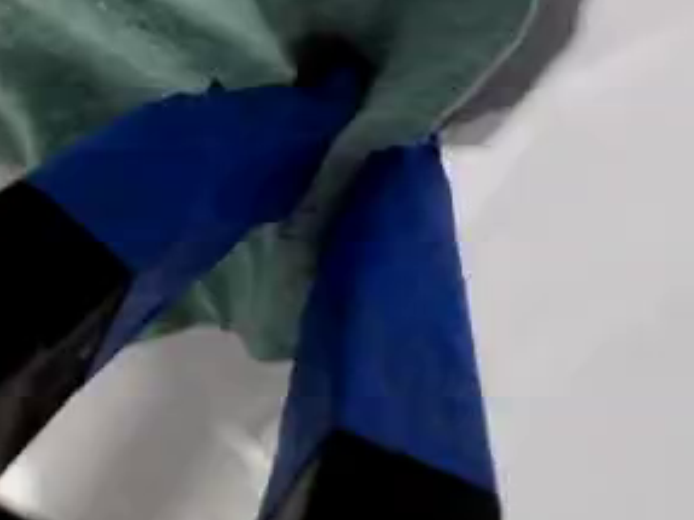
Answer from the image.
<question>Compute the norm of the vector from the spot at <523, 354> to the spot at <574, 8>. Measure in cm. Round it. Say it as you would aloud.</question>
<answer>Eight centimetres.</answer>
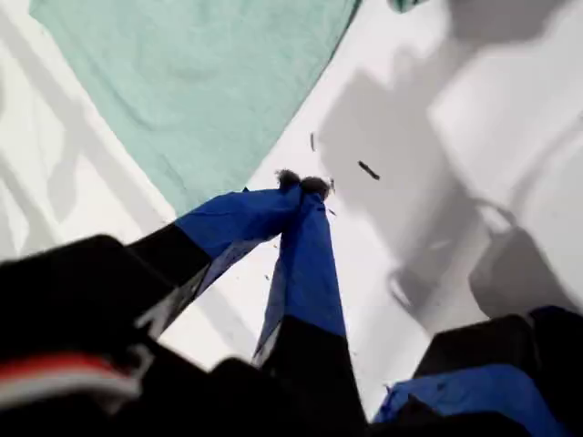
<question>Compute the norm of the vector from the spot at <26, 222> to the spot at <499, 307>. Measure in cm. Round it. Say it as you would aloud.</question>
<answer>Forty-three centimetres.</answer>
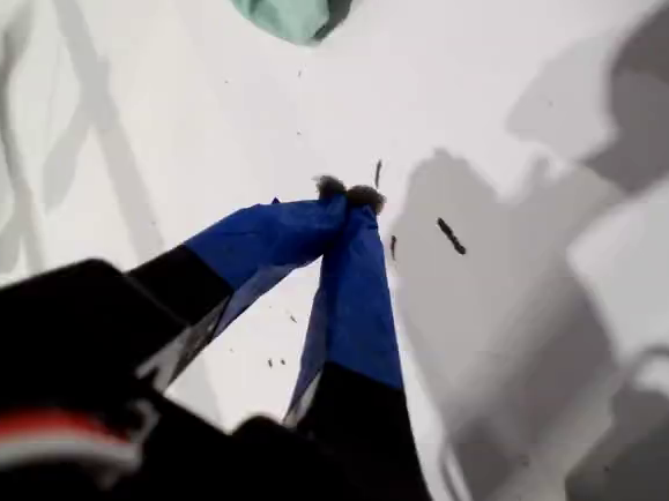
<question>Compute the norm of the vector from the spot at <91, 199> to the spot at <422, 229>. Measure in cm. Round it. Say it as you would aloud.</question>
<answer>Twenty-six centimetres.</answer>
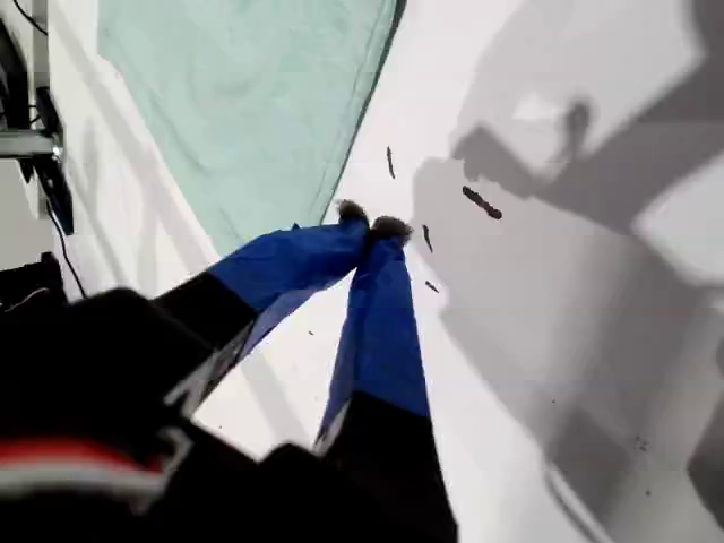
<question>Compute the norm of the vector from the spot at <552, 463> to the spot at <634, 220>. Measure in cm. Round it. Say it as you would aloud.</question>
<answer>Eight centimetres.</answer>
